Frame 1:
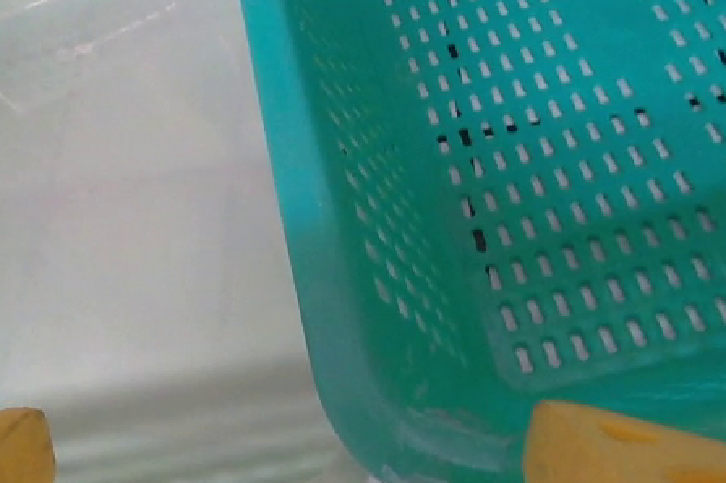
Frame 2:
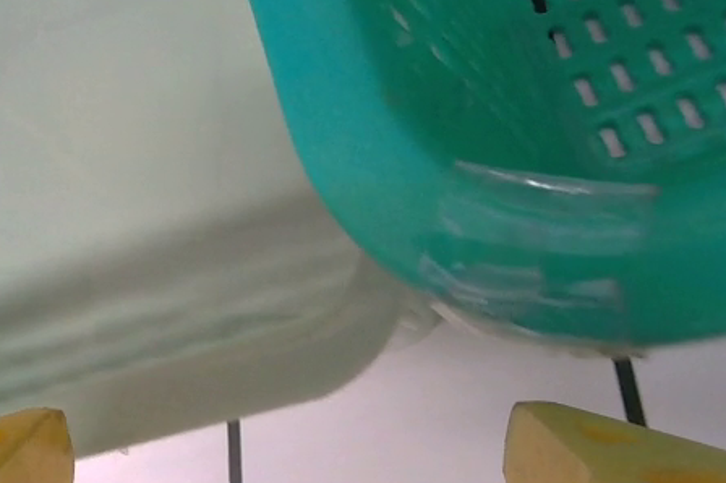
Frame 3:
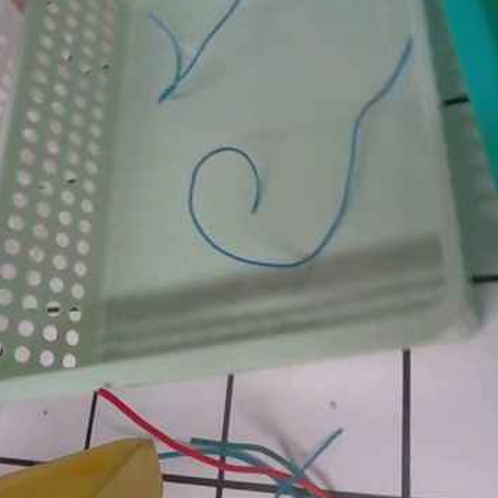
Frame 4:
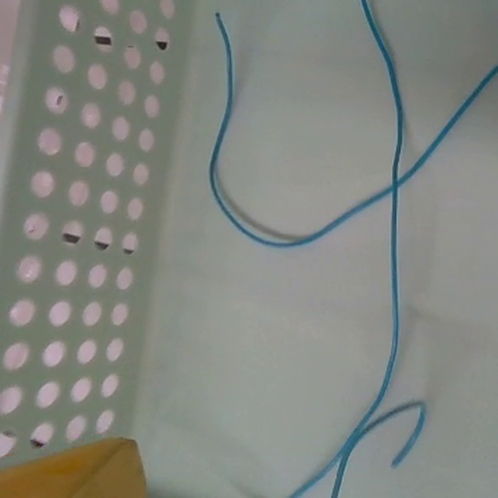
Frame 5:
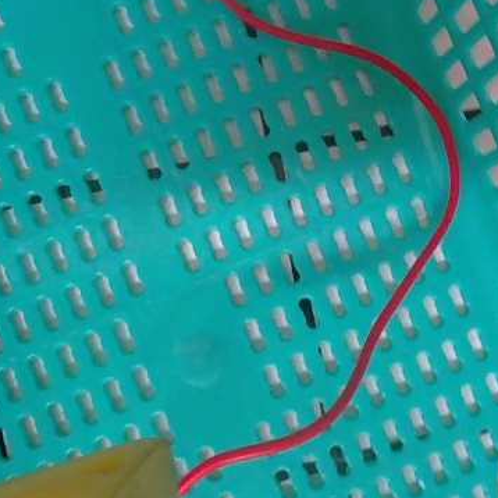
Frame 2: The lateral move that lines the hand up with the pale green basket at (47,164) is 85 mm to the left.
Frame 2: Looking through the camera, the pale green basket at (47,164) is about 234 mm away.
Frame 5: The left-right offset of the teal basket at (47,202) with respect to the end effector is 87 mm to the left.
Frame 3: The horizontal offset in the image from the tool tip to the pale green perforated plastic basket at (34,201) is 176 mm to the left.
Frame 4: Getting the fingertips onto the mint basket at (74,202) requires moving 94 mm to the left, 3 mm up and 120 mm forward.
